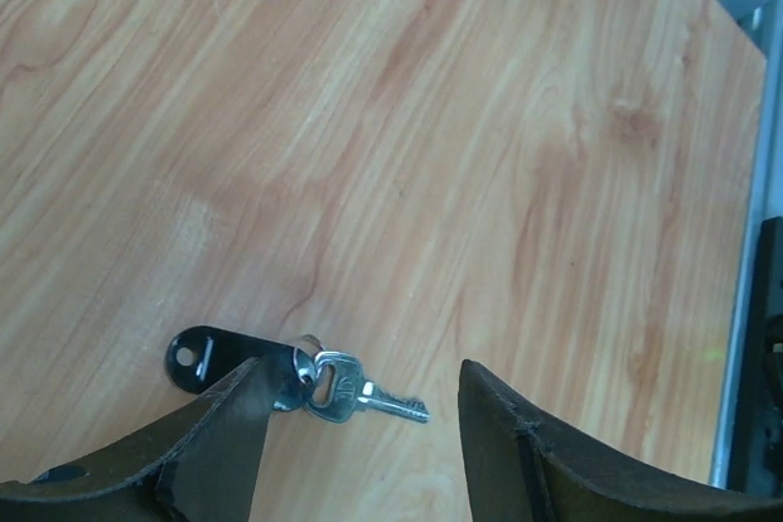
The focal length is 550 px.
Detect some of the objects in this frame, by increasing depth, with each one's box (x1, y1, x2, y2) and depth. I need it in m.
1. black key tag: [165, 325, 314, 402]; 0.173 m
2. silver key: [305, 351, 430, 424]; 0.196 m

